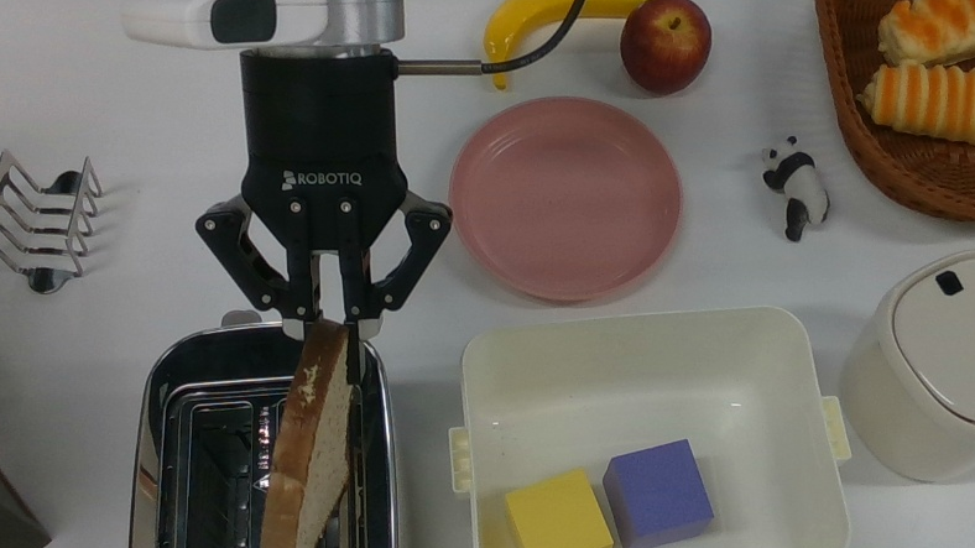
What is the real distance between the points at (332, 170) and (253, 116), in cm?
4.7
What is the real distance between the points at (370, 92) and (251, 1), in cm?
7.4
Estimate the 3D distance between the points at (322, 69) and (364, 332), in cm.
14.5
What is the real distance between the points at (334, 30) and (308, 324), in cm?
15.9
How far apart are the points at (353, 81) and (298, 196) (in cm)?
6.9
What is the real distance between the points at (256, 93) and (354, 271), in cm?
10.1
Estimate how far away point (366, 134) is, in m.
0.54
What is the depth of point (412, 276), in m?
0.57
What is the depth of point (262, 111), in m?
0.53
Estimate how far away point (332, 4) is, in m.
0.50
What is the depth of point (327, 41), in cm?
52.0
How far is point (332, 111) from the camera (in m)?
0.52
